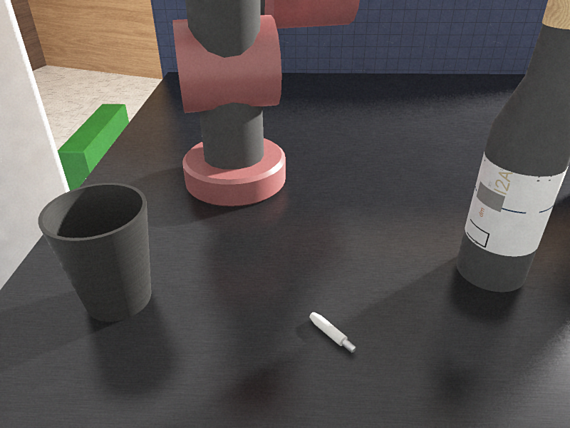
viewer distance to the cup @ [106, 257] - 0.341 m
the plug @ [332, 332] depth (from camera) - 0.365 m
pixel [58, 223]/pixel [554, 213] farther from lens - pixel [554, 213]
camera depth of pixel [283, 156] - 0.550 m
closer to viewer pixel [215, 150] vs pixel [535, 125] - pixel [535, 125]
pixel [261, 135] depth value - 0.527 m
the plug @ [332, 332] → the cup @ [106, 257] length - 0.177 m
